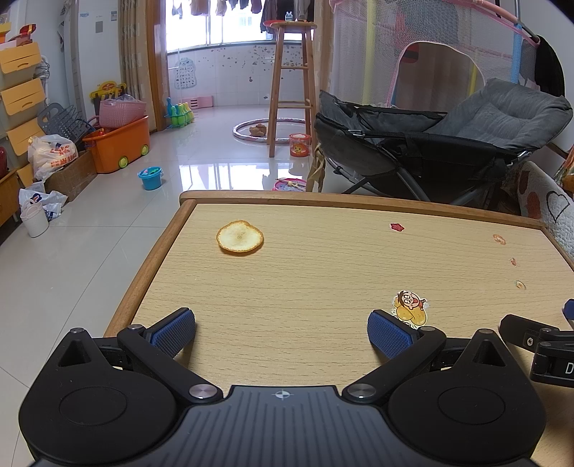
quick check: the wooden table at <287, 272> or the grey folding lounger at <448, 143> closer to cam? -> the wooden table
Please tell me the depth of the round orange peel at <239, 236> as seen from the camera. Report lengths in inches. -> 8.7 inches
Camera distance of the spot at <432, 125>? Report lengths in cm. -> 84.1 centimetres
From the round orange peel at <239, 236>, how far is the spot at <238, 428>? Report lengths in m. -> 0.184 metres
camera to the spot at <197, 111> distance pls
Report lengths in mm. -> 3189 millimetres
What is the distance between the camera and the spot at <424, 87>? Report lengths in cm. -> 133.9 centimetres
